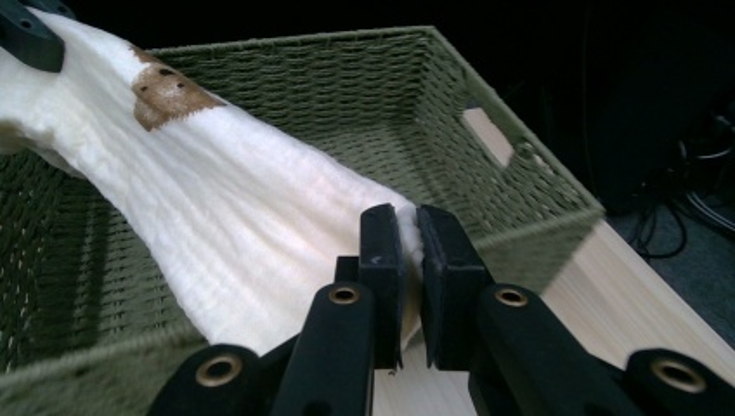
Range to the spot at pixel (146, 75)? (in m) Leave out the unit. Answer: 0.132
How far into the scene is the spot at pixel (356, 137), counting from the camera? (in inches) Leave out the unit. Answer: 17.3
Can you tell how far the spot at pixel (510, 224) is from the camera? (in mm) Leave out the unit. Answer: 325
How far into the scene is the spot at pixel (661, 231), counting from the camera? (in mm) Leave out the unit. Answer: 1316
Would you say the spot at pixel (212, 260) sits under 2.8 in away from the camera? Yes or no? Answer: no
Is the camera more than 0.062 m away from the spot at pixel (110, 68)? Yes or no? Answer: yes
